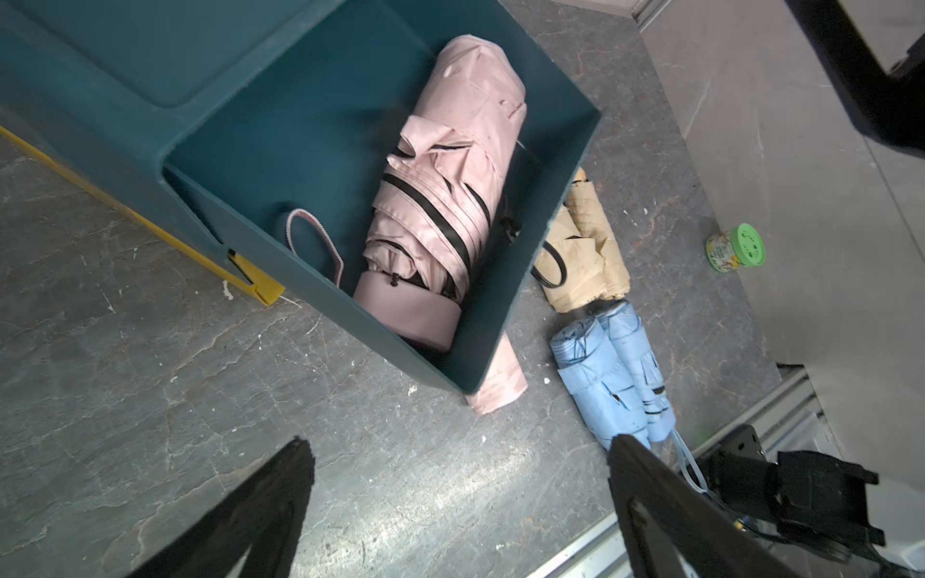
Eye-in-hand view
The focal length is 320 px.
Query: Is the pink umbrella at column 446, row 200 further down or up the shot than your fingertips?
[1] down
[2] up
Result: 2
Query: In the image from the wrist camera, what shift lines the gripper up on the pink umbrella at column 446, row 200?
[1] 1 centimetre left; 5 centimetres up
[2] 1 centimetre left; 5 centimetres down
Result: 1
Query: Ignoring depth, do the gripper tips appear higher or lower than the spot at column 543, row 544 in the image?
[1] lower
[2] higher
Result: 2
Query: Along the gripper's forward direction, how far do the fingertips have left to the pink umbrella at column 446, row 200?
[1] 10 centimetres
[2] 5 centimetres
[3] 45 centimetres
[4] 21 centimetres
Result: 1
